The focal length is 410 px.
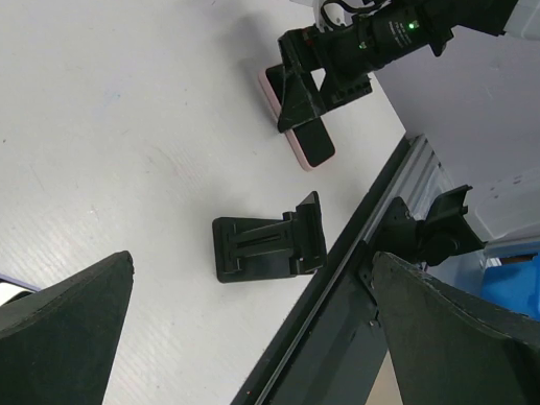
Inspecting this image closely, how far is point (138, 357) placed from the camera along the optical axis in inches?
13.62

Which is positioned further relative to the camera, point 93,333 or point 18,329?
point 93,333

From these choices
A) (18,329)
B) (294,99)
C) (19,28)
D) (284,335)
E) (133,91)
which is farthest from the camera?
(294,99)

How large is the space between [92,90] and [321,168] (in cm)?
32.2

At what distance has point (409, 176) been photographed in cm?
75.8

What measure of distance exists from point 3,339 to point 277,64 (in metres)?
0.55

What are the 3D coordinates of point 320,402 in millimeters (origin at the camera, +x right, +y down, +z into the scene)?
(58, 232, 469)

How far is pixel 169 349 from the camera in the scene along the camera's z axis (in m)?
0.37

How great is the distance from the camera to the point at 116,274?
13.1 centimetres

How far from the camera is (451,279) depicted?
770 millimetres

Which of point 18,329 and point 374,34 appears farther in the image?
point 374,34

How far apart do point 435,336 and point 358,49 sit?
410 millimetres

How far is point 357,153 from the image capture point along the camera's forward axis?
661 millimetres

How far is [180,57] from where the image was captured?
1.515 feet

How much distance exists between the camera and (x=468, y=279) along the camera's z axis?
817 millimetres

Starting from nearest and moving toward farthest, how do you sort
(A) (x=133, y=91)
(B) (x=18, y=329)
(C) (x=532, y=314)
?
(B) (x=18, y=329) < (A) (x=133, y=91) < (C) (x=532, y=314)

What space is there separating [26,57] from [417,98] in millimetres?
676

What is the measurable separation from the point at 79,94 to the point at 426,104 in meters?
0.65

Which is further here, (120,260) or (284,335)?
(284,335)

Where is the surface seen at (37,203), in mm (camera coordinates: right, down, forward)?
(-188, 0, 322)

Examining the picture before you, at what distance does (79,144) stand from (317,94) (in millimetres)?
270

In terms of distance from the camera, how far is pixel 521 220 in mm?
487

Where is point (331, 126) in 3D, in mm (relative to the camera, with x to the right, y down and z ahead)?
(93, -115, 629)
